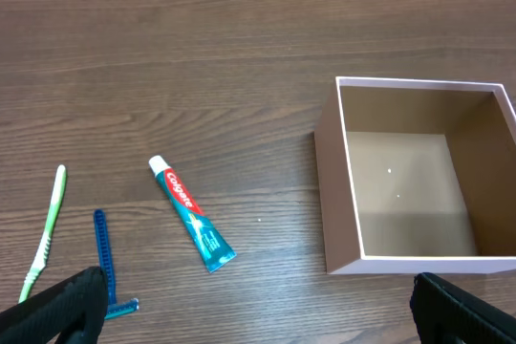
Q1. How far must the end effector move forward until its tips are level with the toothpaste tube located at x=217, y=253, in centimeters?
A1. 18.3

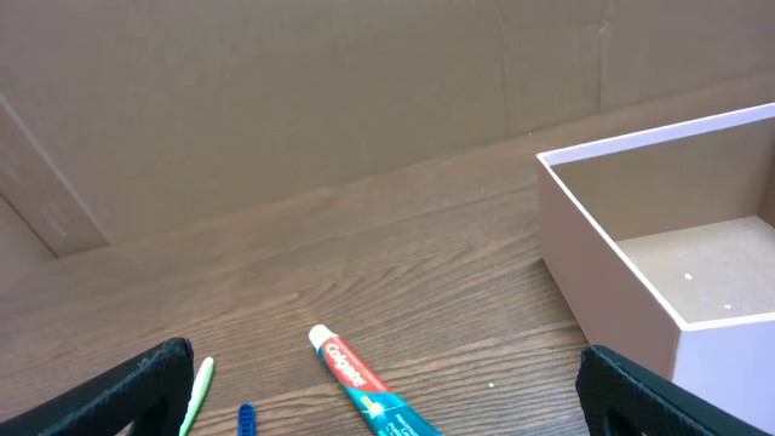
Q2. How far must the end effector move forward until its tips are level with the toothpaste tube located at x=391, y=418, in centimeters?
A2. 9.5

